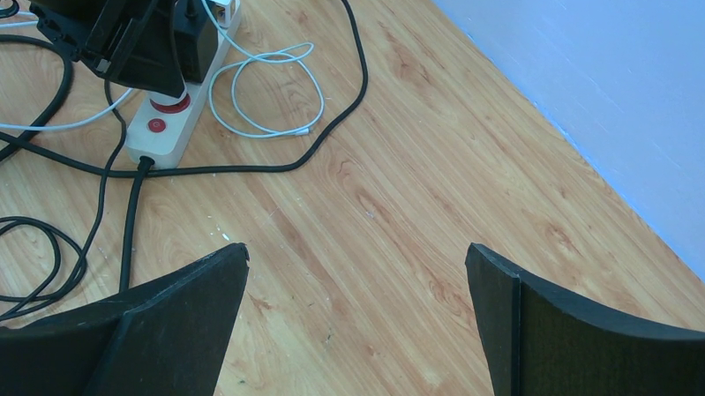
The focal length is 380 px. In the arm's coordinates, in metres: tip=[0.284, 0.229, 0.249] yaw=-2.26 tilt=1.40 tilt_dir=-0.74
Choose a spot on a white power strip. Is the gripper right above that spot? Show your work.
White power strip: at (160, 130)
Going straight down, the gripper lands at: (285, 347)
Error right in the picture ≈ -0.146 m
Error up in the picture ≈ 0.185 m
Picture right, in the arm's axes = (cos(yaw), sin(yaw)) = (cos(-2.26), sin(-2.26)) = (-0.636, -0.772)
Picture up, in the arm's axes = (-sin(yaw), cos(yaw)) = (0.772, -0.636)
Move = error right · picture right + error up · picture up = -0.146 · (-0.636, -0.772) + 0.185 · (0.772, -0.636) = (0.236, -0.005) m
Target = tip + move = (0.284, 0.229) + (0.236, -0.005) = (0.520, 0.224) m
Length of the move = √(0.236² + (-0.005)²) = 0.236 m
Lined up (within 0.02 m)? 0.236 ≥ 0.02, so no
